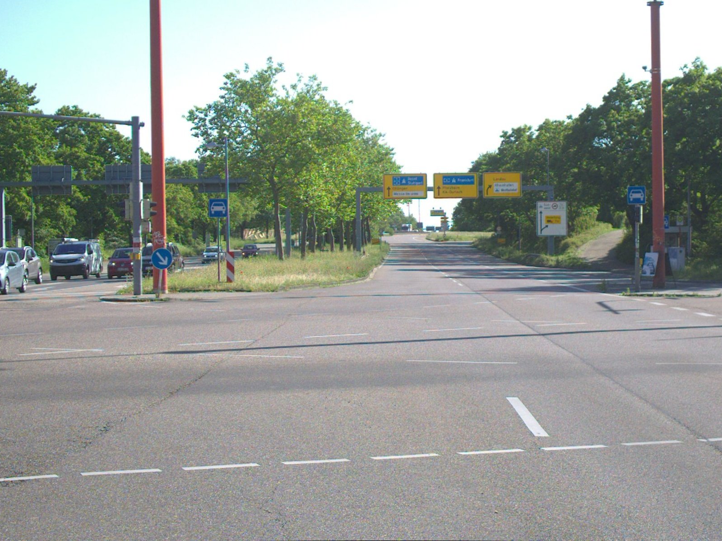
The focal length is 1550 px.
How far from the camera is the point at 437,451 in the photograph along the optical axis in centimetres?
1183

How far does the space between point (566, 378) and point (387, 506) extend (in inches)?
348

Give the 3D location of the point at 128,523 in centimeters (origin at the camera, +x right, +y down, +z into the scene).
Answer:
(-133, 144, 888)

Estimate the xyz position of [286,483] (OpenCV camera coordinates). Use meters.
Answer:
(-0.49, 1.40, 10.26)

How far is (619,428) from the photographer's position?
1320 cm

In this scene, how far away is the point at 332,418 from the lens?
1380 centimetres

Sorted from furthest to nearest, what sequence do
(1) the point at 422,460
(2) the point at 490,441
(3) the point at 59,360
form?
1. (3) the point at 59,360
2. (2) the point at 490,441
3. (1) the point at 422,460

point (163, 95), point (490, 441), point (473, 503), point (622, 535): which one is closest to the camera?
point (622, 535)

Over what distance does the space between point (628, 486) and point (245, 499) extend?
8.30 ft

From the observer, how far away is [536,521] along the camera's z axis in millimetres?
8955

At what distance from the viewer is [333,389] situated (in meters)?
16.4

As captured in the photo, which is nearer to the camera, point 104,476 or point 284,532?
point 284,532

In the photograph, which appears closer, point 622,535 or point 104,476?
point 622,535

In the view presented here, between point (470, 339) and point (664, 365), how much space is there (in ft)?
19.0

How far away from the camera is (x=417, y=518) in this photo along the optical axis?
888cm

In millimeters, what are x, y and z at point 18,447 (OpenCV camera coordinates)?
(-2644, 1356, 11980)

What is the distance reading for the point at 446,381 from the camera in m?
17.6

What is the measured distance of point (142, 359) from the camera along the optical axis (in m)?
20.3

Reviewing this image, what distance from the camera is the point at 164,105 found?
1895 inches

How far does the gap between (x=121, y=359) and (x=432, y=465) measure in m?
9.90

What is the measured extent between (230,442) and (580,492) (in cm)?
336

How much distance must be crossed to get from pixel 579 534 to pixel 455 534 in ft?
2.22

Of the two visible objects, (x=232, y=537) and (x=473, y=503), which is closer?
(x=232, y=537)
